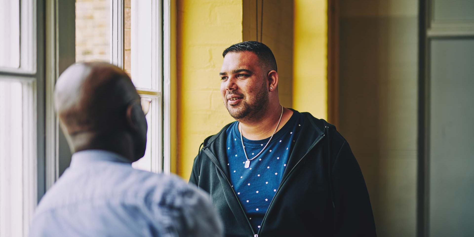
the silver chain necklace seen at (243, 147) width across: 0.12 m.
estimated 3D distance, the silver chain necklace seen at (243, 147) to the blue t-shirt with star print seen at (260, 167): 0.11 m.
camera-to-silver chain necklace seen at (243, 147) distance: 2.04 m.
